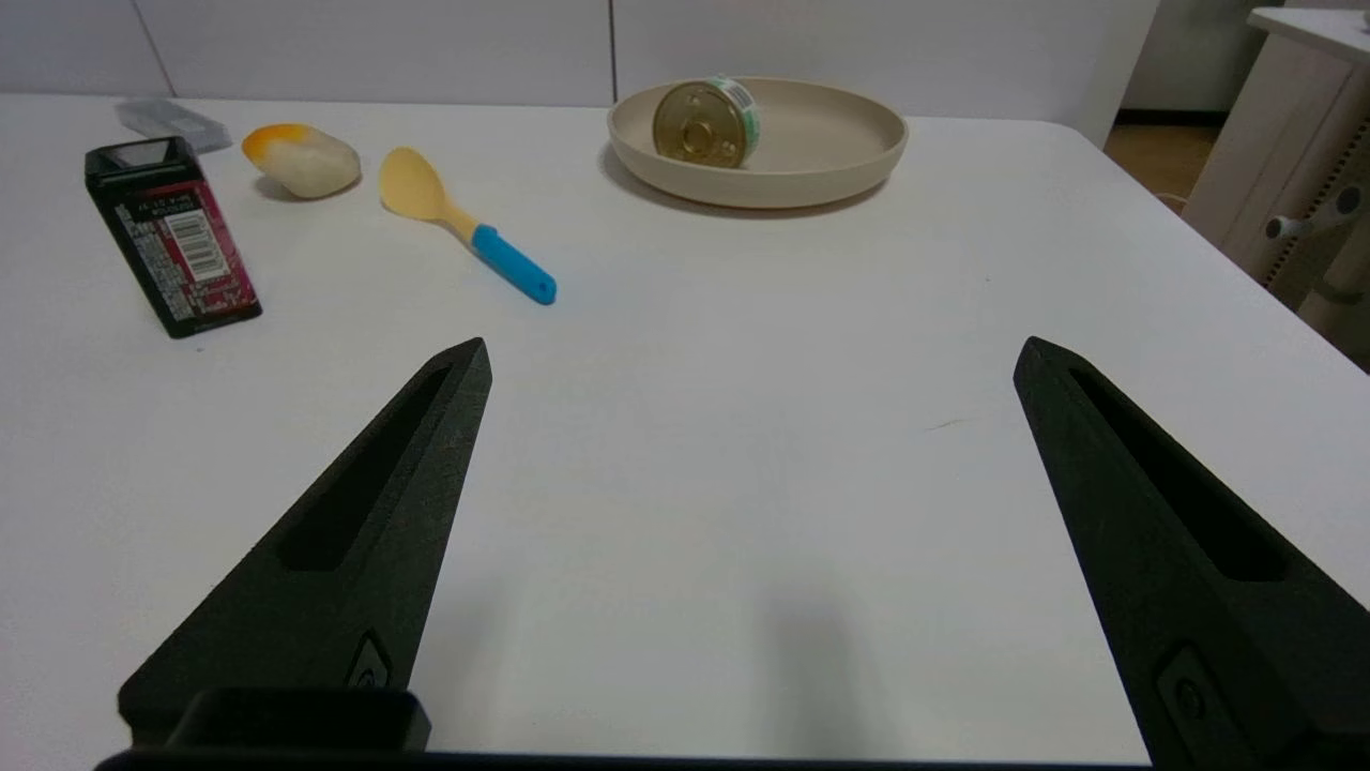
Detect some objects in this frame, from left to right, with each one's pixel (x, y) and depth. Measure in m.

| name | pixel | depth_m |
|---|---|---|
| black juice box | [154, 198] | 0.286 |
| clear plastic object | [157, 118] | 0.540 |
| yellow and white shell | [308, 162] | 0.422 |
| wooden spoon blue handle | [503, 257] | 0.367 |
| metal tin can | [715, 121] | 0.439 |
| beige plate | [818, 144] | 0.529 |
| white cabinet | [1283, 191] | 1.451 |

